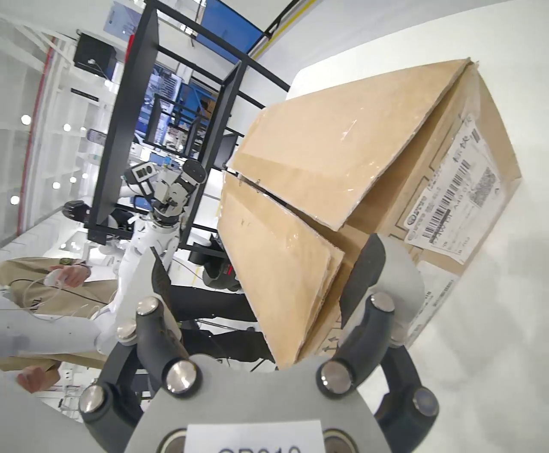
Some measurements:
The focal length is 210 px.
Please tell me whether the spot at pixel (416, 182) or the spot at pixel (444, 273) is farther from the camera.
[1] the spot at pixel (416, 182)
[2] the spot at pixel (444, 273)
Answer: 2
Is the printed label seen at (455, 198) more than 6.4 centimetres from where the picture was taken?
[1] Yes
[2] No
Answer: 1
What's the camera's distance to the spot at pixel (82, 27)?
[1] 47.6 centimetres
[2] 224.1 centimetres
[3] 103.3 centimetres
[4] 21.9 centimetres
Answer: 2
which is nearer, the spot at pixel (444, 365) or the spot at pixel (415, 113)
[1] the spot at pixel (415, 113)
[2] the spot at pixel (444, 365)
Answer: 1
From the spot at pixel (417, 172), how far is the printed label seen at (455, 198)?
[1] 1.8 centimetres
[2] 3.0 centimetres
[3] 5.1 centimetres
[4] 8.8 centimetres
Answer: 3
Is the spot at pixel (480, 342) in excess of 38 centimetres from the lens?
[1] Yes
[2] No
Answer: 2
